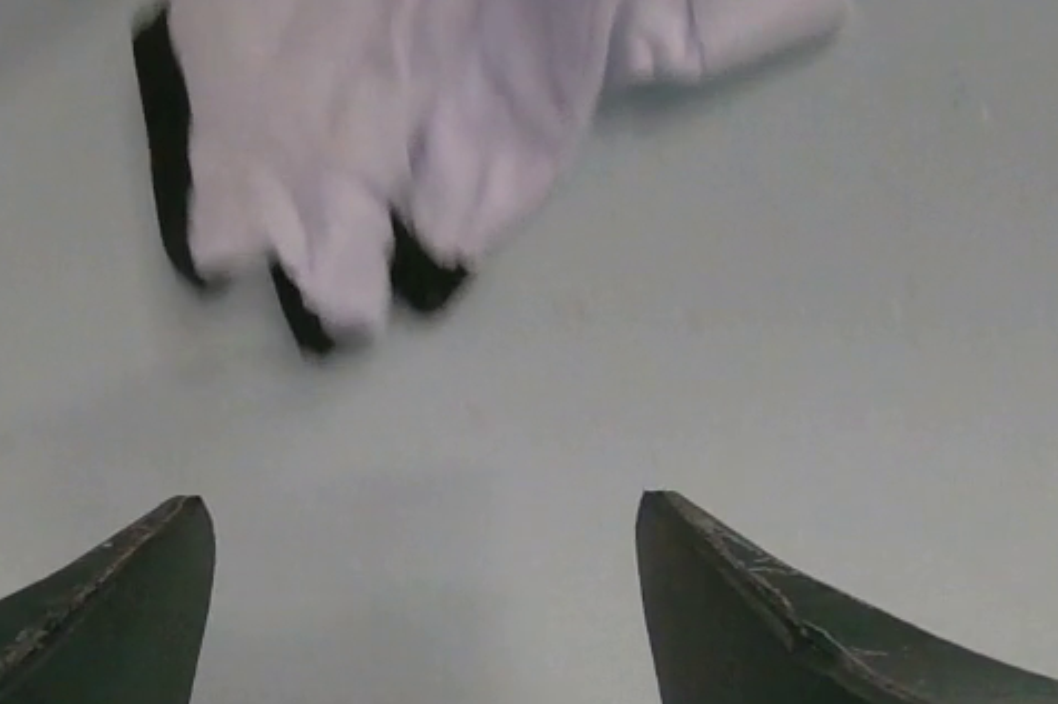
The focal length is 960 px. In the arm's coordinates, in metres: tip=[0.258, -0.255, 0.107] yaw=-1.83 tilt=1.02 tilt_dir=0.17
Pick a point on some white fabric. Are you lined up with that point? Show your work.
White fabric: pixel (414, 14)
Spot straight below the gripper: (651, 481)
Error right in the picture ≈ -0.063 m
Error up in the picture ≈ 0.126 m
Picture right, in the arm's axes = (cos(yaw), sin(yaw)) = (cos(-1.83), sin(-1.83)) = (-0.256, -0.967)
Picture up, in the arm's axes = (-sin(yaw), cos(yaw)) = (0.967, -0.256)
Move = error right × picture right + error up × picture up = -0.063 × (-0.256, -0.967) + 0.126 × (0.967, -0.256) = (0.138, 0.029) m
Target = tip + move = (0.258, -0.255) + (0.138, 0.029) = (0.396, -0.226) m
Length of the move = √(0.138² + 0.029²) = 0.141 m
Lined up (within 0.02 m)? 0.141 ≥ 0.02, so no
